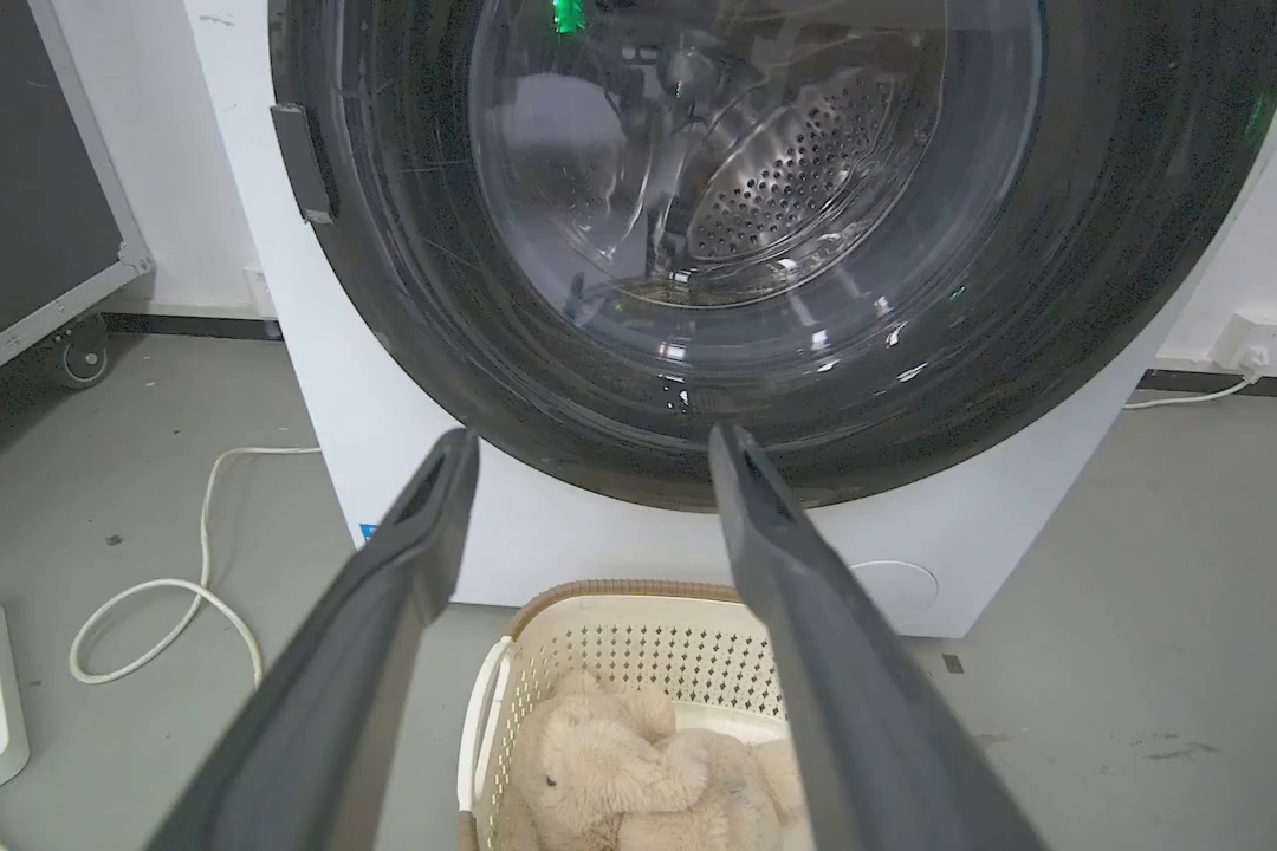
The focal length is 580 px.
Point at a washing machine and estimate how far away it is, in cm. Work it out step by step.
Location: (827, 222)
Endpoints: (279, 318), (1173, 318)
Apparent span = 1173 − 279 = 894 px
Actual span ≈ 58.9 cm
Distance = focal length × actual span ÷ apparent span = 580 × 58.9 ÷ 894 = 38.2 cm
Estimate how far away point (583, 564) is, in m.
0.531
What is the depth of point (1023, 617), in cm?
62.7
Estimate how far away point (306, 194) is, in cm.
30.8
